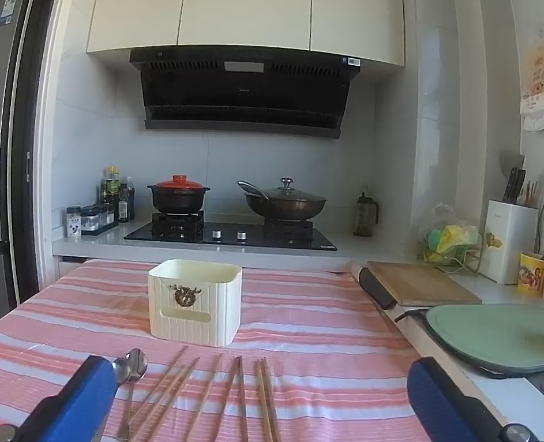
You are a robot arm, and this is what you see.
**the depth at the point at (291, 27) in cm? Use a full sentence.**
Measured from the camera, the point at (291, 27) is 119.9 cm away.

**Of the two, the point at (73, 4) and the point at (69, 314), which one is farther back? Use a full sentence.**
Ranking the point at (73, 4) and the point at (69, 314) by depth, the farther comes out as the point at (73, 4).

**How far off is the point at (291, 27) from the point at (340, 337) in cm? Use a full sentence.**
The straight-line distance between the point at (340, 337) and the point at (291, 27) is 110.2 cm.

